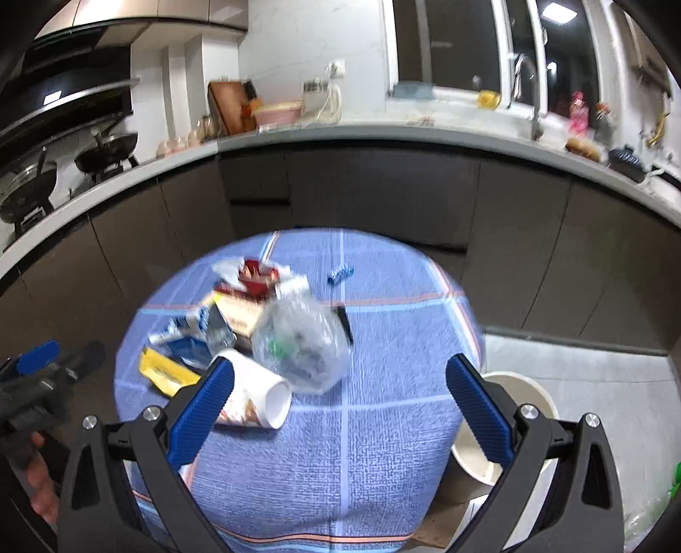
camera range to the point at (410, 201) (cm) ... 82.3
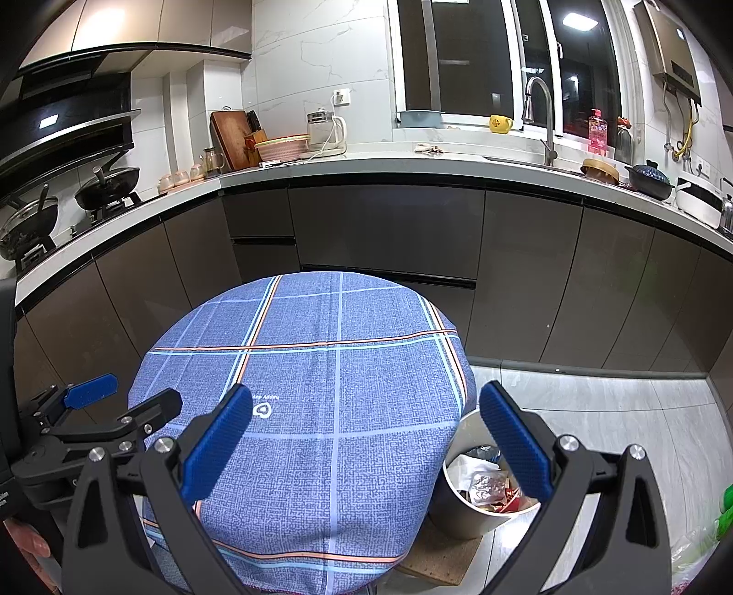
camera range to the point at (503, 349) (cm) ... 103.1
